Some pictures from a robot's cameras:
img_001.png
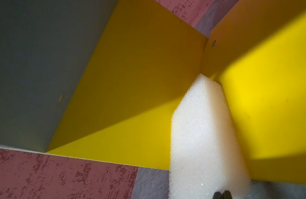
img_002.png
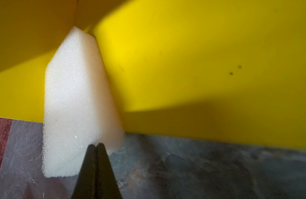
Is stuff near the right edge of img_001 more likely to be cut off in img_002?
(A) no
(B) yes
(A) no
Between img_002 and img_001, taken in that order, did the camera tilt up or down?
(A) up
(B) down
(A) up
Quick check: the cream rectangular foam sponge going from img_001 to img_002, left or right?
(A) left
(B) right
(A) left
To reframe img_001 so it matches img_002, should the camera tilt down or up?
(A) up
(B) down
(B) down
